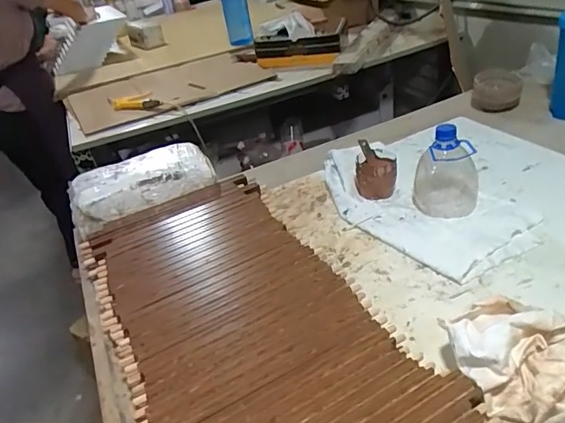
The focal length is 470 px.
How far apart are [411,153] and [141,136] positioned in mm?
893

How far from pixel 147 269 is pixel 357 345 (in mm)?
327

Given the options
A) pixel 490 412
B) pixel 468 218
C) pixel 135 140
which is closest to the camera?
pixel 490 412

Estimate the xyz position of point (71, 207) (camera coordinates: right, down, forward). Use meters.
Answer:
(-0.354, -0.007, 0.782)

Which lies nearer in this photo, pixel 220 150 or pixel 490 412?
pixel 490 412

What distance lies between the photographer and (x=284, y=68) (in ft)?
5.69

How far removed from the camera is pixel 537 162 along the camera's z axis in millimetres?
843

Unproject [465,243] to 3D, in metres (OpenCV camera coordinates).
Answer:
(0.264, 0.047, 0.674)

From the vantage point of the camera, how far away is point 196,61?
2066 millimetres

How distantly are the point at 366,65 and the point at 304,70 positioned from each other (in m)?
0.22

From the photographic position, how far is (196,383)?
482mm

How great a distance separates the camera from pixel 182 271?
0.65 meters

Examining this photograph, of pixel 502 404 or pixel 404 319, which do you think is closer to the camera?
pixel 502 404

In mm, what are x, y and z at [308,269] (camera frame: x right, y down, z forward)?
(34, 75, 607)

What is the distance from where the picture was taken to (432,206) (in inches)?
29.65

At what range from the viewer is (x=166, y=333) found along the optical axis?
55.0 cm

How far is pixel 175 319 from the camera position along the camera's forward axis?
1.868 ft

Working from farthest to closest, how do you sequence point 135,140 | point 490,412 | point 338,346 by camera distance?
point 135,140
point 338,346
point 490,412

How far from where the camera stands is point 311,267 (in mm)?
610

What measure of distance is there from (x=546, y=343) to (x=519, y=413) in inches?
3.26

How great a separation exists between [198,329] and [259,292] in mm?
87

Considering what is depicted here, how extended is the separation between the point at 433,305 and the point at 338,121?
157.9 cm

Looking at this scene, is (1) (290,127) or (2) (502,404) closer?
(2) (502,404)
